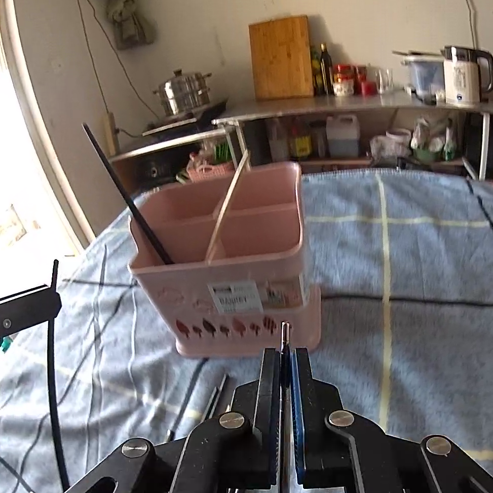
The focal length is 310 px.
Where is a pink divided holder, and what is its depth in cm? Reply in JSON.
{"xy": [228, 306], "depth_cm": 25.2}
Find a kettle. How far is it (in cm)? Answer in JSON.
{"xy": [462, 71], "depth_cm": 78.1}
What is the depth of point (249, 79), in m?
1.40
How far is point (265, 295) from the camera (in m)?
0.24
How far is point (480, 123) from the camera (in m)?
1.00
